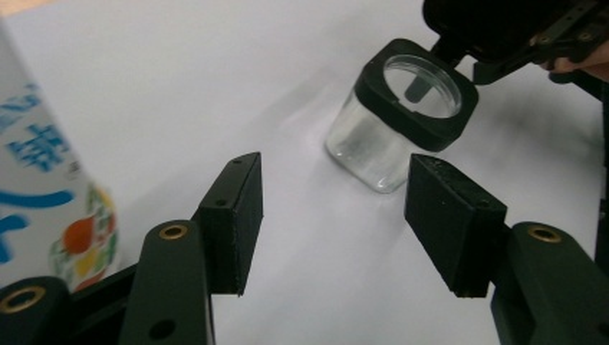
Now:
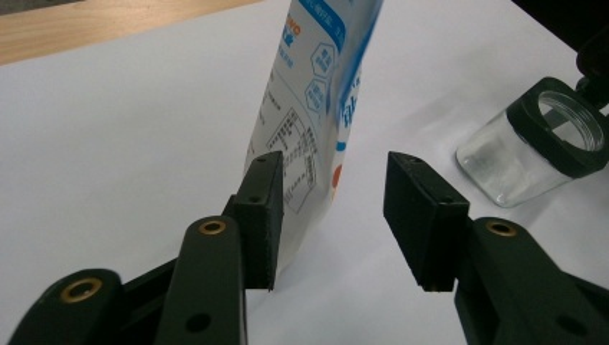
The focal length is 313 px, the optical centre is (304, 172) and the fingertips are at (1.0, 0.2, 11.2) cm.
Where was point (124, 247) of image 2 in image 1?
out of view
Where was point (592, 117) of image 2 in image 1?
[449, 77]
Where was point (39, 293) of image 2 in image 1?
out of view
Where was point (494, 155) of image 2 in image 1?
[370, 136]
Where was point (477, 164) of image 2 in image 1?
[351, 149]
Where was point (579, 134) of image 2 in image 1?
[441, 97]
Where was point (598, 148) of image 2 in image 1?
[457, 112]
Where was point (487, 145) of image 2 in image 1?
[358, 127]
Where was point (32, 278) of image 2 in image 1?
out of view
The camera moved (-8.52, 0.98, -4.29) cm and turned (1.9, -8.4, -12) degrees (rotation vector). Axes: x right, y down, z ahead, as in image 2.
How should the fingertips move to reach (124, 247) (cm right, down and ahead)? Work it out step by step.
Same point in image 1: out of view, so can't triangulate
Estimated depth ≈ 19.2 cm
Right of the camera ≈ -11.2 cm
Down from the camera ≈ 4.7 cm
From the fingertips = (right, down, depth) − fingertips = (-11.2, 4.7, 19.2) − (1.0, 0.2, 11.2) = (-12.2, 4.5, 8.0) cm
Is that point where the fingertips would close? no
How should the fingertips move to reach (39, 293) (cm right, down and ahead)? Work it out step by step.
Same point in image 1: out of view, so can't triangulate
Estimated depth ≈ 17.1 cm
Right of the camera ≈ -14.6 cm
Down from the camera ≈ 6.7 cm
From the fingertips = (right, down, depth) − fingertips = (-14.6, 6.7, 17.1) − (1.0, 0.2, 11.2) = (-15.6, 6.5, 5.9) cm
Is that point where the fingertips would close? no
